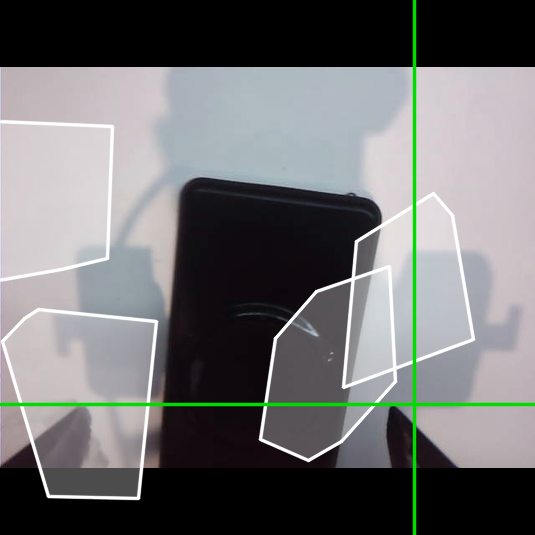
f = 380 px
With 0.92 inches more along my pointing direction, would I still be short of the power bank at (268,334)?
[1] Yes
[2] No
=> [1]
